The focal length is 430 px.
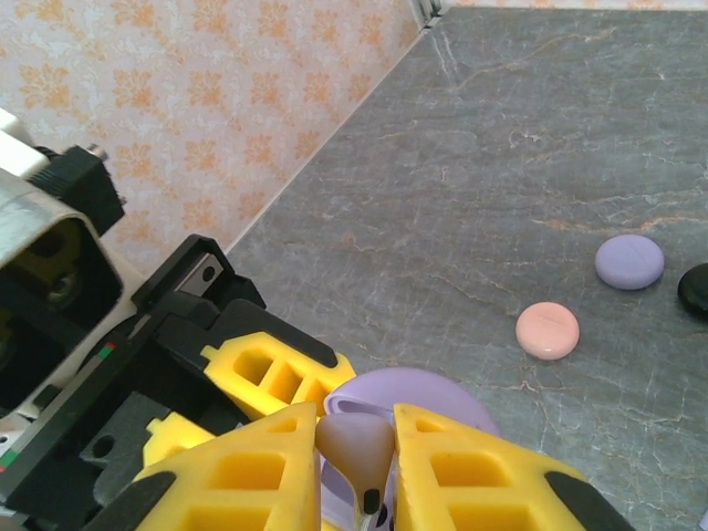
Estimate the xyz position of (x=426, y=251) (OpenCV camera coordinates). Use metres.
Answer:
(0.075, -0.011, 0.479)

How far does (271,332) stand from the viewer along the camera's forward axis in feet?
0.440

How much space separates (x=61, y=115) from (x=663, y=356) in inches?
26.31

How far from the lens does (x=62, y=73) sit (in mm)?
502

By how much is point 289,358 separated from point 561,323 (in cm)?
29.1

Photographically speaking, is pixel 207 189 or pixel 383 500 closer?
pixel 383 500

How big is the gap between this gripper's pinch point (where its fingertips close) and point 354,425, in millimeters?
10

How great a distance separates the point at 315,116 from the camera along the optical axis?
29.15 inches

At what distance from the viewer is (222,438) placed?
0.244 feet

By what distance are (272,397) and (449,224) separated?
0.390 metres

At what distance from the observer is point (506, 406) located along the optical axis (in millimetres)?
358

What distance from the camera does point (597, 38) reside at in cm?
52.8

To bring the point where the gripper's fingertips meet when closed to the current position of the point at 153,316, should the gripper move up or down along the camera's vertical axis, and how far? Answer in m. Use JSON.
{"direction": "up", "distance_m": 0.018}

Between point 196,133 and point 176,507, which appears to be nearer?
point 176,507

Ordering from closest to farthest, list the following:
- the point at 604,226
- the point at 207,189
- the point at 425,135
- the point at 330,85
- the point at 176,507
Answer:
the point at 176,507, the point at 604,226, the point at 425,135, the point at 207,189, the point at 330,85

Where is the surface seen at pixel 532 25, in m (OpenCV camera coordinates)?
(0.243, -0.329, 0.597)

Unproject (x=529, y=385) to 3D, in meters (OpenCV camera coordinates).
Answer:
(0.142, 0.103, 0.358)

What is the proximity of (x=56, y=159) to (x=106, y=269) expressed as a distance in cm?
2.8

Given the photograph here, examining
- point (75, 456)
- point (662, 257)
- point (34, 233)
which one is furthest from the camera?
point (662, 257)

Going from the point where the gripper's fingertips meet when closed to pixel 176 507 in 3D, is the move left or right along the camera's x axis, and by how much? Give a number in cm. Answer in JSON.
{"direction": "left", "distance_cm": 2.4}

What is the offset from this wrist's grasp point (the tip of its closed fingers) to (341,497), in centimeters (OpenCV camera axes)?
(-0.4, 2.0, 0.8)

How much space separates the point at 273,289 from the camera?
0.560 m

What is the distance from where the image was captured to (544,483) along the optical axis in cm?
6.0

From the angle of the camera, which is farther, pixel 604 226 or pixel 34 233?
pixel 604 226

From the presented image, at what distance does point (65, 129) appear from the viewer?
20.69 inches

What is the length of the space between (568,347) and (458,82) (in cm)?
41.6

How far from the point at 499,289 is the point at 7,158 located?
0.386 meters
